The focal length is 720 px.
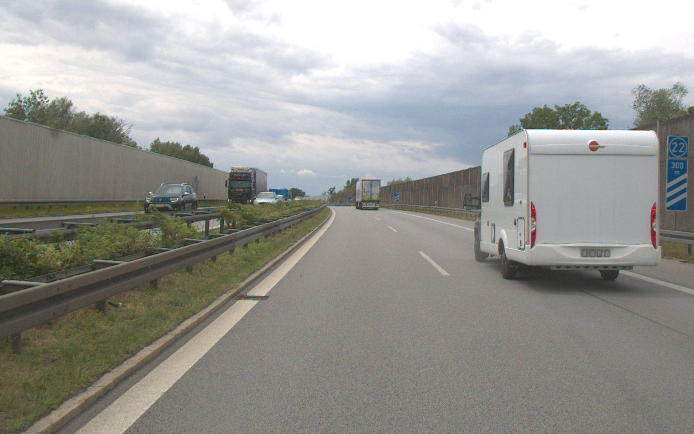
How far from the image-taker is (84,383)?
216 inches

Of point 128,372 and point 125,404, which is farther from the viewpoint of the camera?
point 128,372

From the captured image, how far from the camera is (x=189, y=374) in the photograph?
6.27 metres

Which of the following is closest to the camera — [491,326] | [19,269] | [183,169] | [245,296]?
[19,269]

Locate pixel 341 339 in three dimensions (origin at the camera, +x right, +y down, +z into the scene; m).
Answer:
(-0.06, 1.24, 7.73)

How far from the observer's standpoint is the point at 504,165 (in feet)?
45.8

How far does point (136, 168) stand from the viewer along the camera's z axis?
5784 centimetres

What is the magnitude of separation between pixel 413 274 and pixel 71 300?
8.59 meters

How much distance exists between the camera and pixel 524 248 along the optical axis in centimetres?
1228

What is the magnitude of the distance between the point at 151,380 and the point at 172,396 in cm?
61

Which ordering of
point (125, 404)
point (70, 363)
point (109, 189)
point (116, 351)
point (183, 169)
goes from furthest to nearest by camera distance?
point (183, 169), point (109, 189), point (116, 351), point (70, 363), point (125, 404)

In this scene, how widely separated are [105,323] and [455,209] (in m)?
54.6

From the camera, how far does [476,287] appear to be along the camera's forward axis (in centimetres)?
1215

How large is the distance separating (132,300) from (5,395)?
158 inches

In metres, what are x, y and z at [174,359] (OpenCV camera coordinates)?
(-1.60, 1.26, 6.77)

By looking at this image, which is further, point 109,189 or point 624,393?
point 109,189

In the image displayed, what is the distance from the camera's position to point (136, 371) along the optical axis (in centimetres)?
630

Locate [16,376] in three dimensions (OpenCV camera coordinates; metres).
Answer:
(-2.35, 1.08, 5.29)

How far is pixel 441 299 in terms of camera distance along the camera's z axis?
10.8m

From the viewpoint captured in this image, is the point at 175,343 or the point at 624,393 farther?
the point at 175,343

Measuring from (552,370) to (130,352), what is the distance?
3.77 metres

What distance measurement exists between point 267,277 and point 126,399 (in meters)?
8.11

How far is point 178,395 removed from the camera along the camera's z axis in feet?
18.3
